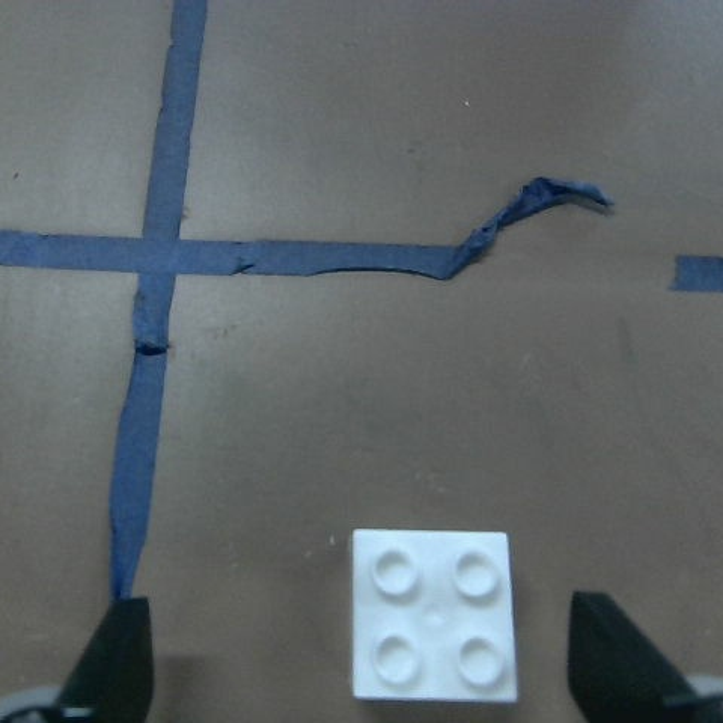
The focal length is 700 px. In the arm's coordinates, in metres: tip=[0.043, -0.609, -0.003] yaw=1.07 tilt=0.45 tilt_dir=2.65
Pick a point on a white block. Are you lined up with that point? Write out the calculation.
White block: pixel (433, 636)
Spot straight below the gripper: (357, 618)
Error right in the picture ~ 0.014 m
Error up in the picture ~ -0.003 m
Picture right, in the arm's axes = (cos(yaw), sin(yaw)) = (cos(1.07), sin(1.07)) = (0.480, 0.877)
Picture up, in the arm's axes = (-sin(yaw), cos(yaw)) = (-0.877, 0.480)
Move = error right * picture right + error up * picture up = 0.014 * (0.480, 0.877) + (-0.003) * (-0.877, 0.480) = (0.009, 0.011) m
Goal = tip + move = (0.043, -0.609) + (0.009, 0.011) = (0.052, -0.598) m
Length of the move = sqrt(0.009**2 + 0.011**2) = 0.014 m
Lined up (within 0.02 m)? 0.014 < 0.02, so yes
